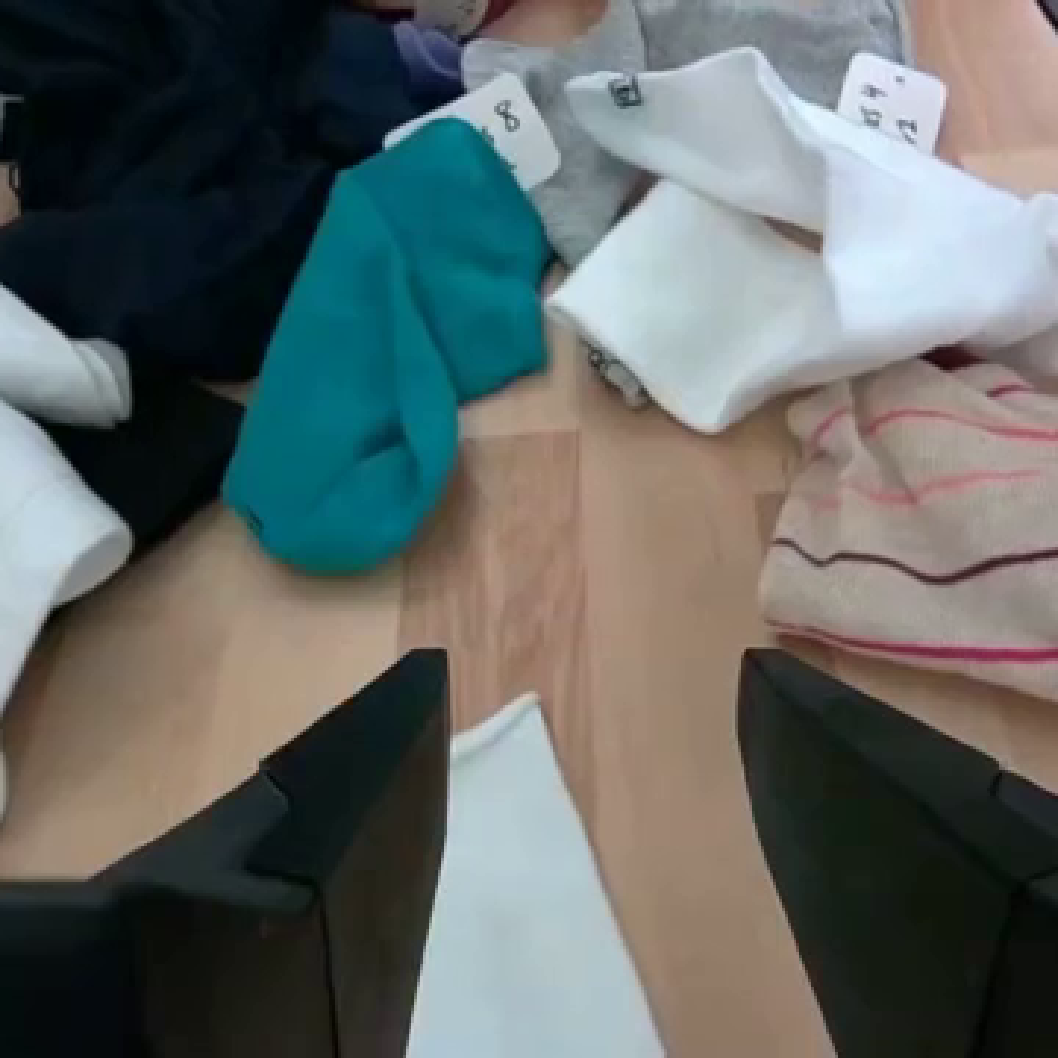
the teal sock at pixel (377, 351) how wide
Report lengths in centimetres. 6.2 cm
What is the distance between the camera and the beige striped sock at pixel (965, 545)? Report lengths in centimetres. 20.6 cm
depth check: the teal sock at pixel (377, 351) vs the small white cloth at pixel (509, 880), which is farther the teal sock
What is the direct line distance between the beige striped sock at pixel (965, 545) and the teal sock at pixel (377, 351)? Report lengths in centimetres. 15.4 cm
